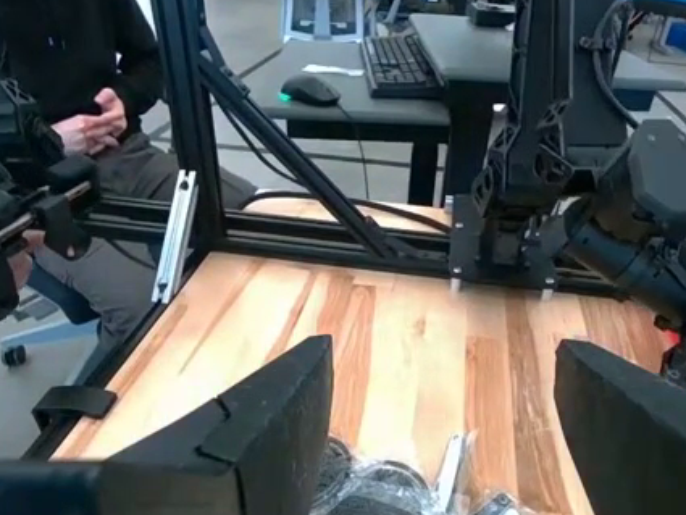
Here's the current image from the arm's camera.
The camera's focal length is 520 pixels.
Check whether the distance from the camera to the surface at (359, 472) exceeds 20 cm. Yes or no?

yes

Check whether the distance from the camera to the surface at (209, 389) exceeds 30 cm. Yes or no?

yes

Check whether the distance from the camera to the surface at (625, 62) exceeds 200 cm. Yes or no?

no

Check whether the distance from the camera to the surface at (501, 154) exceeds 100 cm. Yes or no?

no

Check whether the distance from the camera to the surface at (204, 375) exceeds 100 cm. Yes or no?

no

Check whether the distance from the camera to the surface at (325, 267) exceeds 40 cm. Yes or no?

yes

